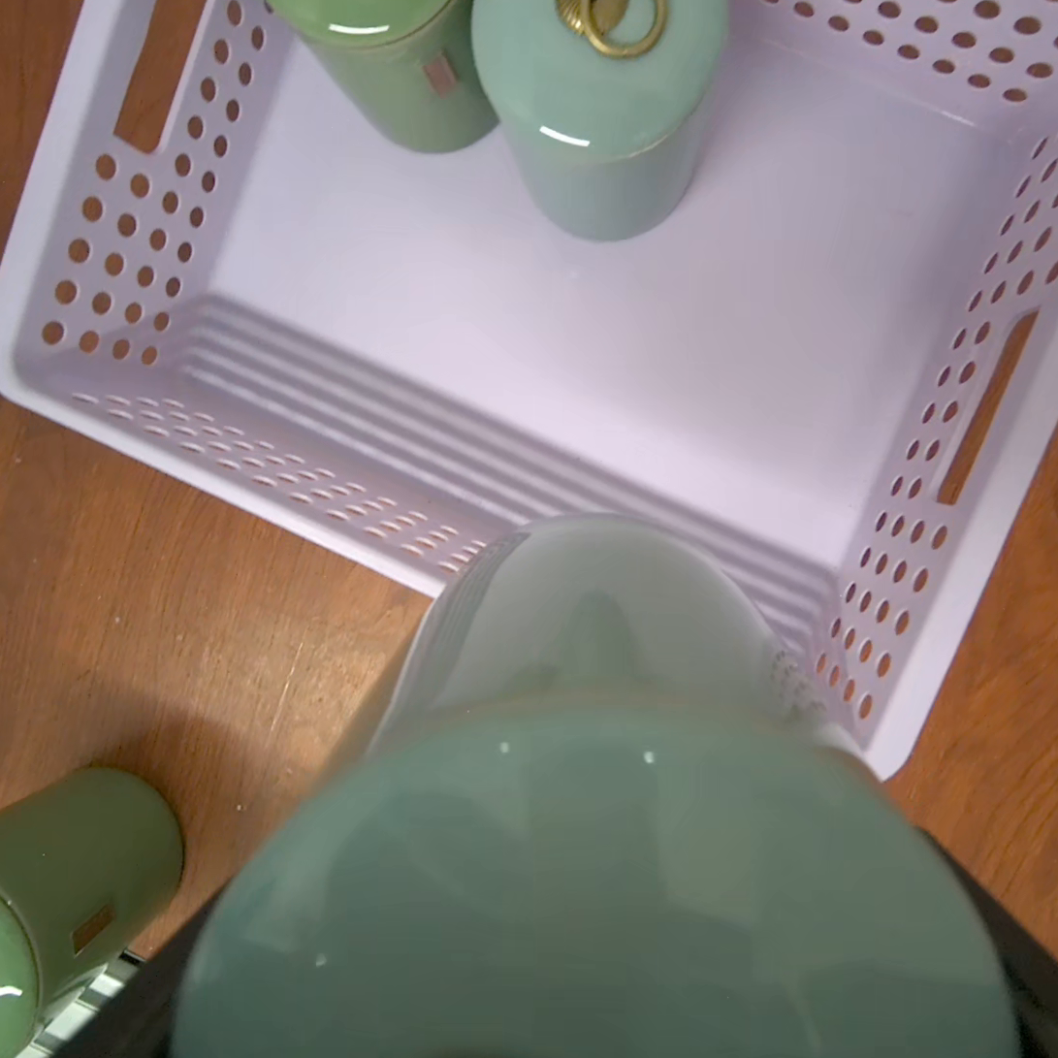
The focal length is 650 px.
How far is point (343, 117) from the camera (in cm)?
28.8
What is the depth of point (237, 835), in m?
0.314
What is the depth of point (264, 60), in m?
0.278
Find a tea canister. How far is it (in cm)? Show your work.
Pixel: (603, 8)
Edges: (485, 84), (710, 84)
Apparent size = 710 - 485 = 225 px
True size ≈ 6.9 cm
Depth = focal length * true size / apparent size = 650 * 6.9 / 225 = 19.9 cm
